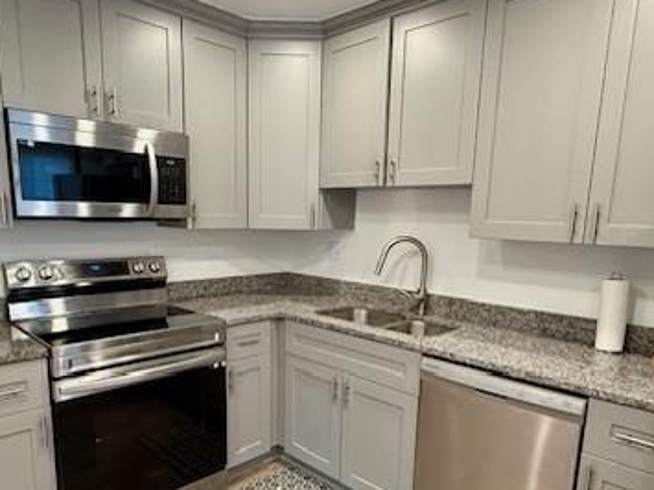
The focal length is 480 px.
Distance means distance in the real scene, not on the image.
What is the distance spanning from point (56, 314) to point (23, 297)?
162mm

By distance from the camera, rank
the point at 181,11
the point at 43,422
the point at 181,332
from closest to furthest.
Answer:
the point at 43,422
the point at 181,332
the point at 181,11

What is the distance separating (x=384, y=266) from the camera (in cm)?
292

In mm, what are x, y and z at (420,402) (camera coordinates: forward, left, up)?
(2016, -404, -689)

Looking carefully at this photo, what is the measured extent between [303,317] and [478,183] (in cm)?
108

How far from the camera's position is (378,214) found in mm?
2965

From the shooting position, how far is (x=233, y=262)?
10.3 ft

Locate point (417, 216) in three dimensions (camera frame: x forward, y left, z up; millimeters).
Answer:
(2772, -508, 144)

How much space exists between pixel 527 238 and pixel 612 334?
0.51m

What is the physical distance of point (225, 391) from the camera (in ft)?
7.85

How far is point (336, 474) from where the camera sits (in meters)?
2.38

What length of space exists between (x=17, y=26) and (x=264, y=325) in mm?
1695

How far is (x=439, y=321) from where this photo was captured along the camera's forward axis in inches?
101

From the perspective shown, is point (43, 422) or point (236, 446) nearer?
point (43, 422)

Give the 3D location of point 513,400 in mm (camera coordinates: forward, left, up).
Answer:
(1733, -686, -583)

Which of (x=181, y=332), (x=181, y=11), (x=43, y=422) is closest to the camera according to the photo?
(x=43, y=422)

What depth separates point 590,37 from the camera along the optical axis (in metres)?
1.91

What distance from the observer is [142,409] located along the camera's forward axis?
2.02 m

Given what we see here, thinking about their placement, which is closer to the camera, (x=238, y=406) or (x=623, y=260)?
(x=623, y=260)

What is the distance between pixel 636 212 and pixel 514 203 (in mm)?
449

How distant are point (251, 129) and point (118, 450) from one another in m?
1.84

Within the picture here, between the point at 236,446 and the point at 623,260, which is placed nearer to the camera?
the point at 623,260

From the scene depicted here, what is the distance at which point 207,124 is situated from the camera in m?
2.69
